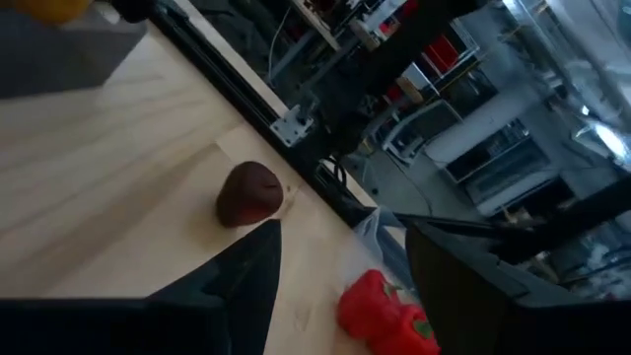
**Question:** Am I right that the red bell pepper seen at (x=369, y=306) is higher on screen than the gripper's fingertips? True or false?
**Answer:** false

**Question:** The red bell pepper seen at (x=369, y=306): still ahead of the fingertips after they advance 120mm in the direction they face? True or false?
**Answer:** true

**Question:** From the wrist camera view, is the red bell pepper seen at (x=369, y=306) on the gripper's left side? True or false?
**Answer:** false

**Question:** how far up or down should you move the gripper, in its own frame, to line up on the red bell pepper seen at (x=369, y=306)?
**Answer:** 216mm down

